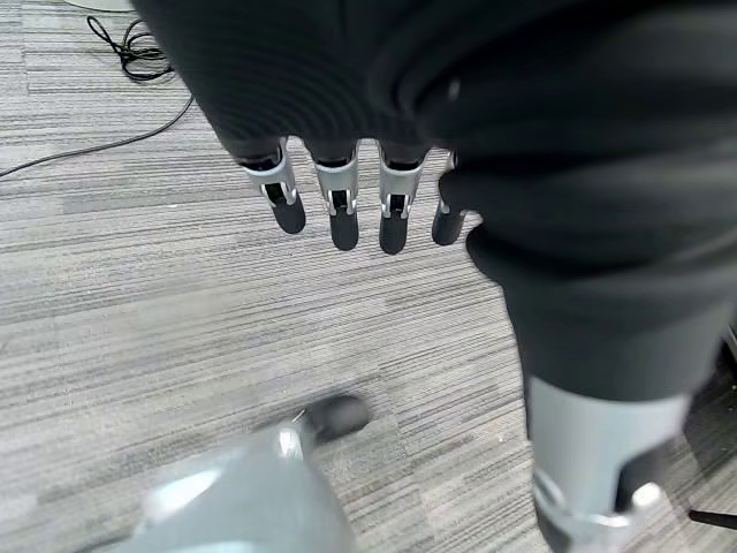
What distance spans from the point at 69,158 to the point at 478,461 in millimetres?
875

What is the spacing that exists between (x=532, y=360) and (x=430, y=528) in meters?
0.632

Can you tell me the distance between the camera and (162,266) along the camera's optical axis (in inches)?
22.98

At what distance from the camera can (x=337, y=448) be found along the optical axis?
0.573 m

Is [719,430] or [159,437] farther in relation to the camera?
[719,430]

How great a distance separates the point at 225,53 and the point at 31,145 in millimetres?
796

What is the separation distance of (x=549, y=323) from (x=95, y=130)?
0.834m

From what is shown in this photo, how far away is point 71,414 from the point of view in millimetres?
495

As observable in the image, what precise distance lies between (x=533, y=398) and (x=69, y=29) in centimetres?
101.9

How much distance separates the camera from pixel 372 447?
591mm

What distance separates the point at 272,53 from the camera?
2.40 inches

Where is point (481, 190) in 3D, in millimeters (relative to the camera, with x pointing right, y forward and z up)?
(19, 64, 20)

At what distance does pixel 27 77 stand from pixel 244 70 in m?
0.896

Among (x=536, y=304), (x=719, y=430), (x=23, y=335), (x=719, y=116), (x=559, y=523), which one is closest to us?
(x=719, y=116)

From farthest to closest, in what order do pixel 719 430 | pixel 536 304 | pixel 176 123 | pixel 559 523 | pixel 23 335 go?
pixel 719 430 → pixel 176 123 → pixel 23 335 → pixel 559 523 → pixel 536 304

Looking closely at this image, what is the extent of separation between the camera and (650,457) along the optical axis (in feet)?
0.223

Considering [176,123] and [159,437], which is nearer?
[159,437]

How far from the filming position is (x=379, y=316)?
662 millimetres

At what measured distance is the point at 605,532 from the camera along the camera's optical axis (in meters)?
0.078

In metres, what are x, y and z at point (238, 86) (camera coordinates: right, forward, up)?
(-0.027, 0.070, 0.042)

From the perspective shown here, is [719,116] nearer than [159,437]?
Yes

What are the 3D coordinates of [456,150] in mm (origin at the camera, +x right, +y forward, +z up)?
(15, 67, 28)

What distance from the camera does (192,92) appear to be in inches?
3.05
